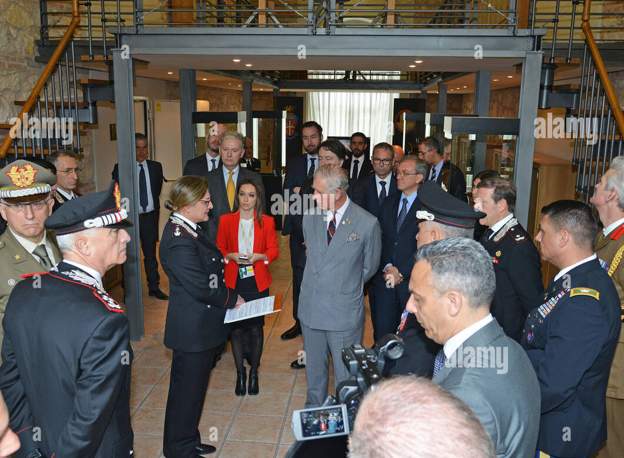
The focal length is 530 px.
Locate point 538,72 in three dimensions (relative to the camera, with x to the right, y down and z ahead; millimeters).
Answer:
(1998, -1383, 4754)

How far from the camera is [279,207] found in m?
10.4

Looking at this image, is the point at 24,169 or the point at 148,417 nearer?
the point at 24,169

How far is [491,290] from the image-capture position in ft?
5.63

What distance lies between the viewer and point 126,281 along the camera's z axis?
5.16 m

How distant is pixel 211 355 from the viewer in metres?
3.29

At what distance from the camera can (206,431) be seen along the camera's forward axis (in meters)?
3.78

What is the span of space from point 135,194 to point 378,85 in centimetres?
712

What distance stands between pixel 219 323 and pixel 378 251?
117cm

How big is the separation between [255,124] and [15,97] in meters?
4.17

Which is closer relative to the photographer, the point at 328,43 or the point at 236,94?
the point at 328,43

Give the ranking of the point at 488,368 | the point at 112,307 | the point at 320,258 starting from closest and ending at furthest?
the point at 488,368, the point at 112,307, the point at 320,258

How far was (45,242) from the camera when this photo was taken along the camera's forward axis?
2927mm

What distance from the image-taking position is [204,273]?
10.4 ft

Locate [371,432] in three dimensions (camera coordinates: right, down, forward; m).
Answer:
(0.11, 0.38, 1.00)

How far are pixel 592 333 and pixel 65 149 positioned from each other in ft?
13.4

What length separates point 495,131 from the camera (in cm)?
488

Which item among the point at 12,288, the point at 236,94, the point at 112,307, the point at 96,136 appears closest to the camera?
the point at 112,307

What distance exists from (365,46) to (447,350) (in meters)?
3.80

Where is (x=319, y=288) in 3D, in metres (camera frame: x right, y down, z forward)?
(0.05, 0.39, 3.45)

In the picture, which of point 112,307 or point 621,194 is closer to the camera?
point 112,307

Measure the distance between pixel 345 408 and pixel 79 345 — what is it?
1.04 m

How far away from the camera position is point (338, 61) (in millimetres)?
5663
